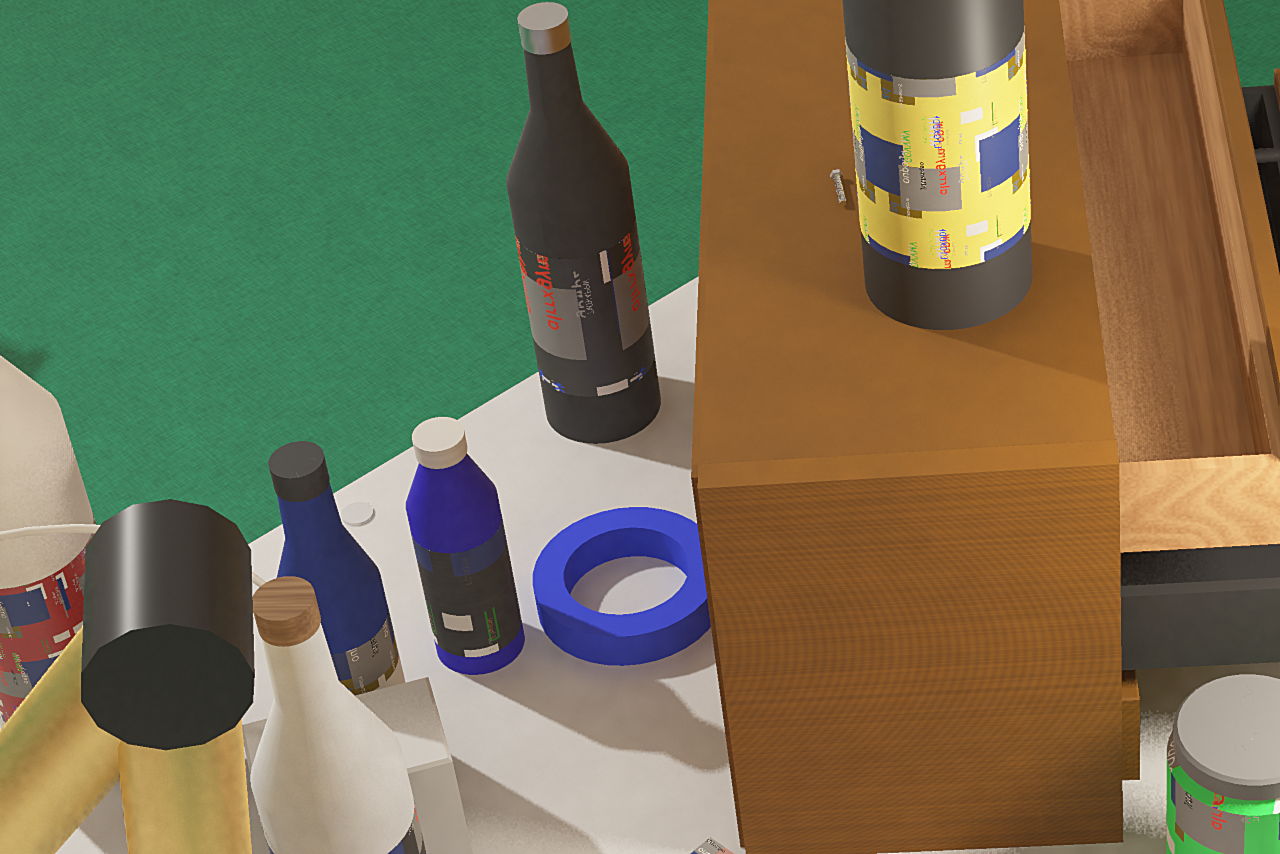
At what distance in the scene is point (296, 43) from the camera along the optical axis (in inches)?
150.60

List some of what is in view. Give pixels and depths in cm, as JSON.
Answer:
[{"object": "coin", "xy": [357, 513], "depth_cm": 189.8}]

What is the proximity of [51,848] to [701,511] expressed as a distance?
36.5 cm

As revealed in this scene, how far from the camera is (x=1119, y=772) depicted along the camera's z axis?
1.588m

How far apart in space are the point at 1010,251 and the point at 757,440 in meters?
0.165

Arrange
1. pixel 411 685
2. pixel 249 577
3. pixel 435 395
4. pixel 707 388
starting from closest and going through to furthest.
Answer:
1. pixel 249 577
2. pixel 707 388
3. pixel 411 685
4. pixel 435 395

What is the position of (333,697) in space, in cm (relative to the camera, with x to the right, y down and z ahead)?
(-14.7, 13.0, 143.3)

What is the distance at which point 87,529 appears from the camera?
1.493 meters

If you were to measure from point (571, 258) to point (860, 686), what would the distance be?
398 millimetres

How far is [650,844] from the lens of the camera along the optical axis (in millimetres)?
1661

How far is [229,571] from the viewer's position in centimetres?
119.7

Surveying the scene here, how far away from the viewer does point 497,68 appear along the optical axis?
3.729 m

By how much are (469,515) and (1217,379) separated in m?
0.425

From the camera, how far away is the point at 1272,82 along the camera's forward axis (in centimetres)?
352.1

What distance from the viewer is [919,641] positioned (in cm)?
153.1

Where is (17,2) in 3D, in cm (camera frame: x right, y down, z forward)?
(-82.9, -56.5, 398.0)

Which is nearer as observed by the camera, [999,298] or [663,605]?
[999,298]

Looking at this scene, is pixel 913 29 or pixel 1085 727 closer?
pixel 913 29
